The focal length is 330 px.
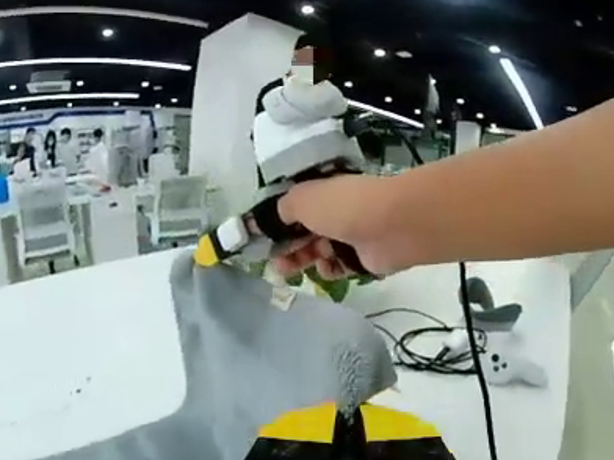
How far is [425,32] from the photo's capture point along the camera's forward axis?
331.3 centimetres

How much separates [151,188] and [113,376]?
2.552m

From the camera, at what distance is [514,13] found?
2.448 m

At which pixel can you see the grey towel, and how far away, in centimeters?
[154,452], 30.5 centimeters

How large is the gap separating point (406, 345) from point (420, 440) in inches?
22.50

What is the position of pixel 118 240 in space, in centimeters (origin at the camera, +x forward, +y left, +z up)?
(238.8, 154.6, -5.3)

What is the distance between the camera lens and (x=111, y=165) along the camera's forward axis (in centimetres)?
295.5

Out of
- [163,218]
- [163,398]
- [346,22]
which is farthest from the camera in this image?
[346,22]

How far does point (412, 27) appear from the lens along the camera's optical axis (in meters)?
3.261

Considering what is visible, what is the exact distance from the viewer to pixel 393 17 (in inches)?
123.78

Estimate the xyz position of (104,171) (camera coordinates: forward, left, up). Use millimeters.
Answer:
(3064, 2212, 656)

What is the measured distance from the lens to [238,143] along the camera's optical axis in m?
3.221

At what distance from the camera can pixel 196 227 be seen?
2.704 m

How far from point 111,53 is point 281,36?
2.983m

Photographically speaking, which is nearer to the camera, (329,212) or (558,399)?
(329,212)

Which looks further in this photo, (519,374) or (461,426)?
(519,374)

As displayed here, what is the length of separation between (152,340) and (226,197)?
9.269ft

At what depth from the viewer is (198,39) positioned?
4089 millimetres
